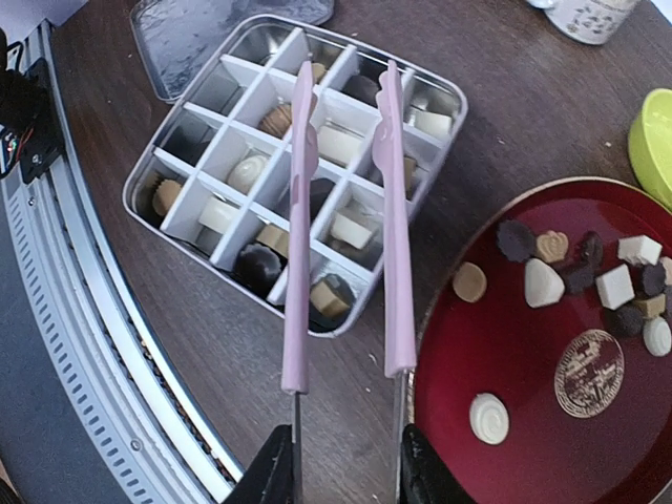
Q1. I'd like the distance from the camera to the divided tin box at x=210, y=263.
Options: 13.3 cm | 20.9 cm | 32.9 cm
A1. 20.9 cm

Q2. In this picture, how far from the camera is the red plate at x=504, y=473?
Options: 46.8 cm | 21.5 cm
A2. 21.5 cm

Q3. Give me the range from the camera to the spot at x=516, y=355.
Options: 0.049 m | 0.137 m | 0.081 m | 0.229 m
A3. 0.229 m

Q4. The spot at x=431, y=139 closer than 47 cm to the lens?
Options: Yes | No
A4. Yes

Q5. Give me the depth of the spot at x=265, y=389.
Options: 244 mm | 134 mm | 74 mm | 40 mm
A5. 244 mm

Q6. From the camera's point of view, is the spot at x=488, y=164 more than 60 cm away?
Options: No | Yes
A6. No

